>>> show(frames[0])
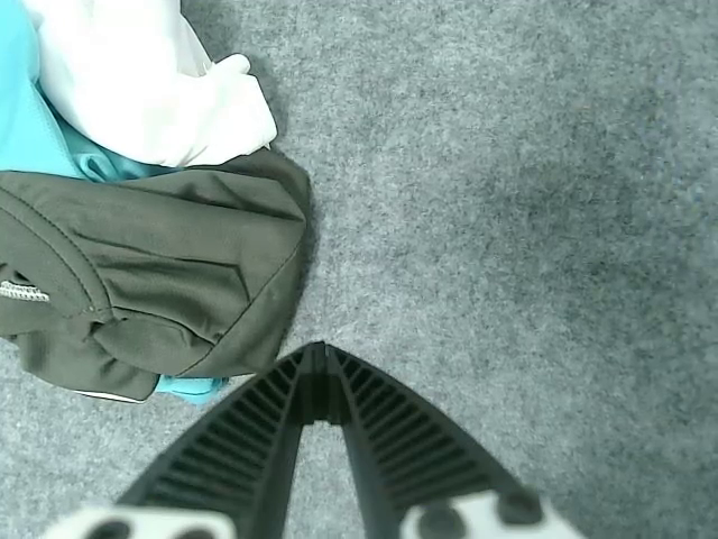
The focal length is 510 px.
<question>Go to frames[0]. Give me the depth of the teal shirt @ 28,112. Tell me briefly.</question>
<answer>Roughly 0.205 metres.</answer>
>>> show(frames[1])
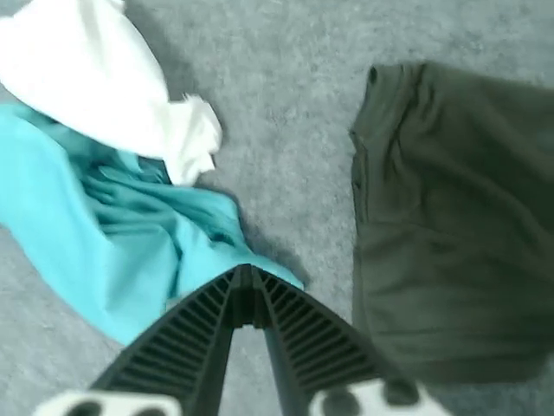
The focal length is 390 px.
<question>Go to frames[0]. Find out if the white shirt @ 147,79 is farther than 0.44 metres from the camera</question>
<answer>nope</answer>
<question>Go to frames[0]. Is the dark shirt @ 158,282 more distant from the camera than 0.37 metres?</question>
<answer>nope</answer>
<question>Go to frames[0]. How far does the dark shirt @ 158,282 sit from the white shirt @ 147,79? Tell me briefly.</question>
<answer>Somewhere around 0.087 metres.</answer>
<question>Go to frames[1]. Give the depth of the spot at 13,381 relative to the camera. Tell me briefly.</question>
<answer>The depth is 0.309 metres.</answer>
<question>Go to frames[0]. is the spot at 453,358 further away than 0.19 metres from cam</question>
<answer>yep</answer>
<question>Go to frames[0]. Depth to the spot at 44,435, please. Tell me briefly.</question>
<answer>That's 0.270 metres.</answer>
